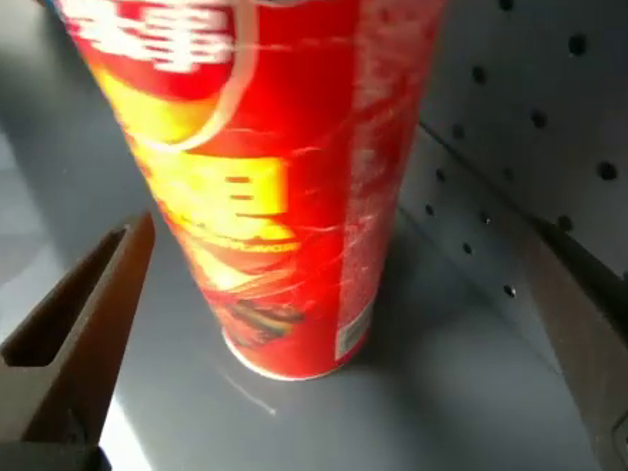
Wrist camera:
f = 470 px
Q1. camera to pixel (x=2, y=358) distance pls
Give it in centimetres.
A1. Its depth is about 7.3 cm.

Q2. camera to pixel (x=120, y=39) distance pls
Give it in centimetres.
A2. Its depth is about 6.7 cm.

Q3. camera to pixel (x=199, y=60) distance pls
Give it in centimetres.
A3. Its depth is about 6.7 cm.

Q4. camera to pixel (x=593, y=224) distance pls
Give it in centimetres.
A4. Its depth is about 14.5 cm.

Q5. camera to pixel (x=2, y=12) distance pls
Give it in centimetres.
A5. Its depth is about 35.3 cm.

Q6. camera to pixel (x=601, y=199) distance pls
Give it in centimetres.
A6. Its depth is about 13.8 cm.

